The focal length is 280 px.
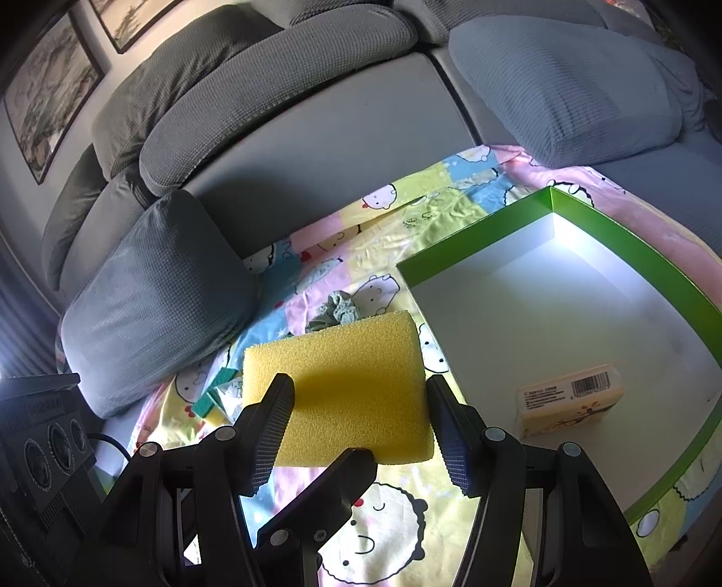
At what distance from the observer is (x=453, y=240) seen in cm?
24.8

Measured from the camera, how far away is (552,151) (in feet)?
1.074

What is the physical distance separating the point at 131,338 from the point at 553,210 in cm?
72.5

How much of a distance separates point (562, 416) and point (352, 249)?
45.3 cm

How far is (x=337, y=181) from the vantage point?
53.5cm

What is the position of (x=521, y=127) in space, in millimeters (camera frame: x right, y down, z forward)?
(281, -314, 343)

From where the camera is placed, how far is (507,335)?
225 mm

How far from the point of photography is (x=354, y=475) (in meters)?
0.089

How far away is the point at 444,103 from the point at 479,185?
0.715 feet

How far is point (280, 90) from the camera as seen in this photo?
408 mm

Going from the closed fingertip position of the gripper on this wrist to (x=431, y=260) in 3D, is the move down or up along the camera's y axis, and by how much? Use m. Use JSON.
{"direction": "up", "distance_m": 0.083}

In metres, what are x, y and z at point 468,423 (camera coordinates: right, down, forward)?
(0.035, 0.037, 0.079)

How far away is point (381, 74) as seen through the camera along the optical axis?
1.407 feet

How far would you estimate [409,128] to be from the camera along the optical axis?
19.07 inches

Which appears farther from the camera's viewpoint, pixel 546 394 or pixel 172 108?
pixel 172 108

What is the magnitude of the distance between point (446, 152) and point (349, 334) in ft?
1.800

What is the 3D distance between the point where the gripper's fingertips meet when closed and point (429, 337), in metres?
0.159

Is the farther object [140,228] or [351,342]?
[140,228]

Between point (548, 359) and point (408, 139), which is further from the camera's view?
point (408, 139)

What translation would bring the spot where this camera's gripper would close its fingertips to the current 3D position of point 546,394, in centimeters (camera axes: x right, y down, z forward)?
(10.9, 1.4, 0.2)

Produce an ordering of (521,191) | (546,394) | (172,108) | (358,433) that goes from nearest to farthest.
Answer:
(358,433), (546,394), (521,191), (172,108)

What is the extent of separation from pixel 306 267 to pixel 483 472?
1.805ft

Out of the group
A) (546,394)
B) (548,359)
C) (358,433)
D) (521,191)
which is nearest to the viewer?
(358,433)

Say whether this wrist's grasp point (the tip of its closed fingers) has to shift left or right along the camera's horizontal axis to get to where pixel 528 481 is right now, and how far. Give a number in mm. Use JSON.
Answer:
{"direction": "right", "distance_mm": 50}

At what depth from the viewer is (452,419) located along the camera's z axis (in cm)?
8.2

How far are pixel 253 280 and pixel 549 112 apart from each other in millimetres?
637

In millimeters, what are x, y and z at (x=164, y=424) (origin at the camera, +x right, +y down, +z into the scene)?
(-352, 209, 383)
